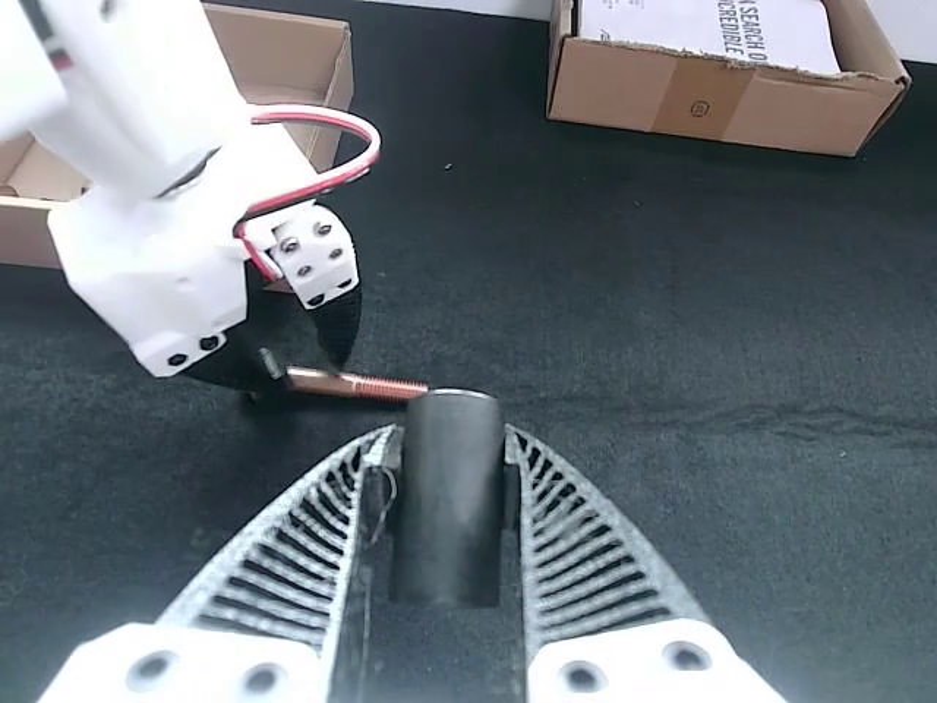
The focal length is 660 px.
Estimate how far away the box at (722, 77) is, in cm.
35.5
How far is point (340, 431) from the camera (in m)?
0.263
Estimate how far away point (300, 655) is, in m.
0.075
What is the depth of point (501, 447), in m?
0.132
